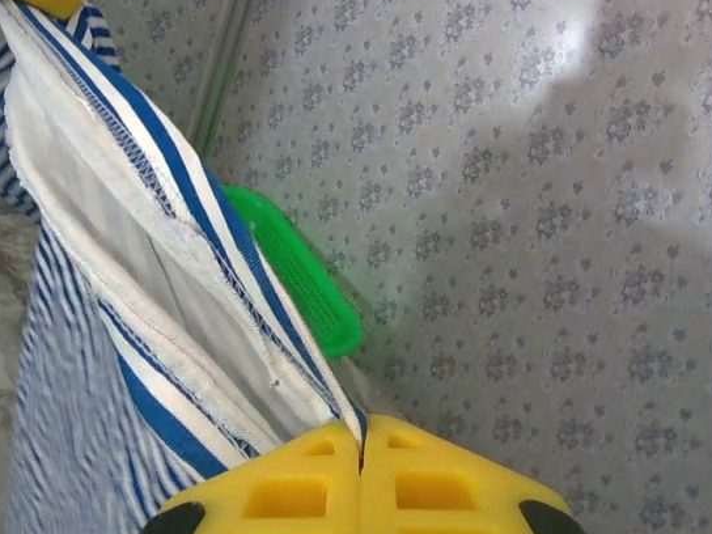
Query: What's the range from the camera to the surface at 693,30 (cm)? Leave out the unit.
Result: 47.5
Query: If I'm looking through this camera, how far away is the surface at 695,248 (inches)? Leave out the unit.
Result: 19.9
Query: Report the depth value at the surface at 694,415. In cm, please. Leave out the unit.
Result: 53.4
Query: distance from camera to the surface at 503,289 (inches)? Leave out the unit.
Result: 25.3
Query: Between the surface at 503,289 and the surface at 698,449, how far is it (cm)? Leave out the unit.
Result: 26.1
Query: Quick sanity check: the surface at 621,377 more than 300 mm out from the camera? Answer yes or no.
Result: yes
